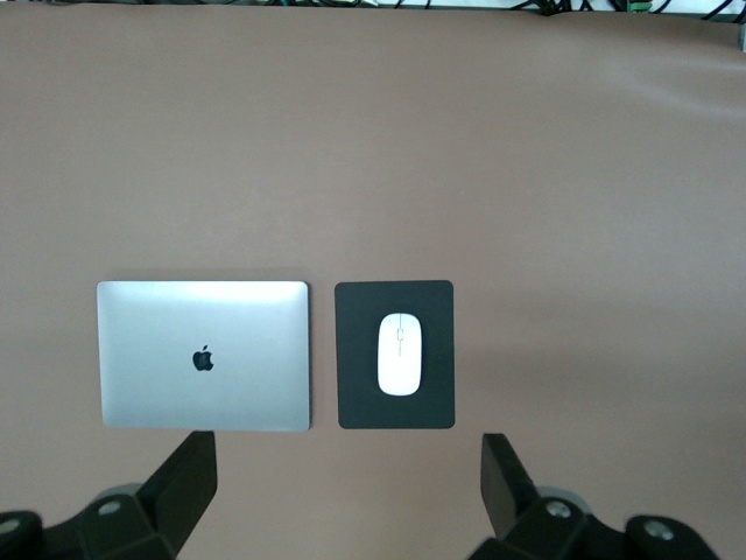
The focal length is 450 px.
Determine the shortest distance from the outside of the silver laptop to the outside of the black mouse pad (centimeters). 3.8
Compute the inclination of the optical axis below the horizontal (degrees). 86
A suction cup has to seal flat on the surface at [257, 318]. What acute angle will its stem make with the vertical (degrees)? 1
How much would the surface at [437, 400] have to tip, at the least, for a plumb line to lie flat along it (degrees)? 89
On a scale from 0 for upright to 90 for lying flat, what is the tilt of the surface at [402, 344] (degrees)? 88
